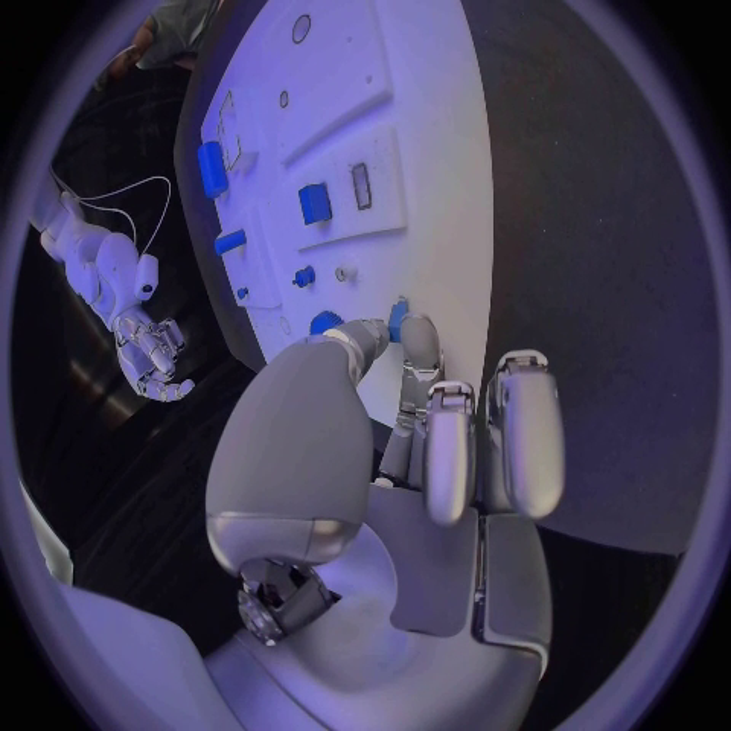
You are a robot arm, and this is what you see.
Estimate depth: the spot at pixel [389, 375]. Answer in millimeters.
approximately 193 mm
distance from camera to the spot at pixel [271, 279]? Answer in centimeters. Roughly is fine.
approximately 23 cm
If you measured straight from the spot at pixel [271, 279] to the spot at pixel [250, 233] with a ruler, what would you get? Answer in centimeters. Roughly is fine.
approximately 5 cm
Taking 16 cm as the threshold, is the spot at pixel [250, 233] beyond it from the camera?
yes
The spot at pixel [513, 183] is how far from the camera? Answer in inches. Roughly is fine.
approximately 3 in
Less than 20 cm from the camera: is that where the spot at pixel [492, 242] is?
yes
